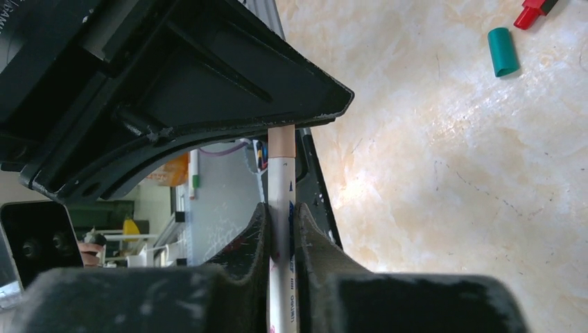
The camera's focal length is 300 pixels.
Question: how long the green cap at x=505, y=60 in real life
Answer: Roughly 3.2 cm at its longest.

